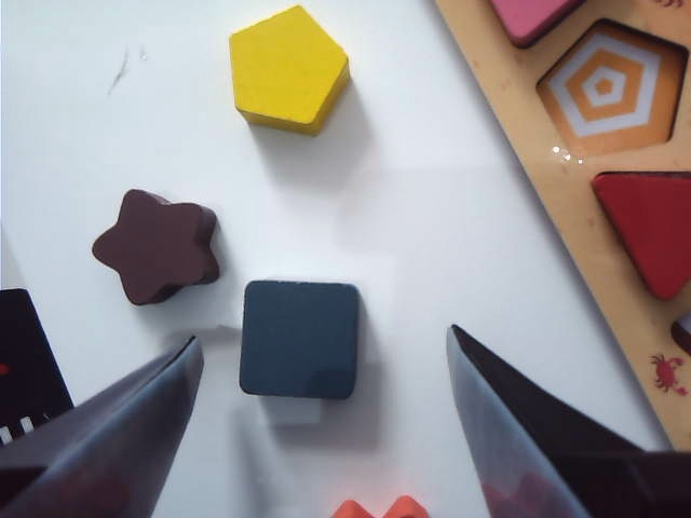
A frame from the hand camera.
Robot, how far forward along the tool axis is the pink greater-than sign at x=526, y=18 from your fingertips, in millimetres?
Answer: Roughly 79 millimetres ahead of the tips.
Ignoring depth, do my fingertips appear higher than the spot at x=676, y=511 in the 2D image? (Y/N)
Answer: Y.
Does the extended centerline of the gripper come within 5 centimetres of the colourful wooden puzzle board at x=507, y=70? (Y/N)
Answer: N.
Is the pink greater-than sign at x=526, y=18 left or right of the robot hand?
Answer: Pretty sure it's right.
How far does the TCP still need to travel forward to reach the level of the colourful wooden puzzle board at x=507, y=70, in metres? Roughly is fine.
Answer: Around 0.08 metres to go.
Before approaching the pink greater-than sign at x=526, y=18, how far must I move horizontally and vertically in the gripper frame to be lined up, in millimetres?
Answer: Aligning the claw with the pink greater-than sign at x=526, y=18 in the gripper's frame takes 52 millimetres to the right and 68 millimetres up.
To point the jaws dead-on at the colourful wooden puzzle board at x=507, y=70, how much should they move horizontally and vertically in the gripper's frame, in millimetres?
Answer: It's 50 millimetres to the right and 54 millimetres up.
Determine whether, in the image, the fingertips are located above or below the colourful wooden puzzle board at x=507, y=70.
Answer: In the image, the fingertips are below the colourful wooden puzzle board at x=507, y=70.
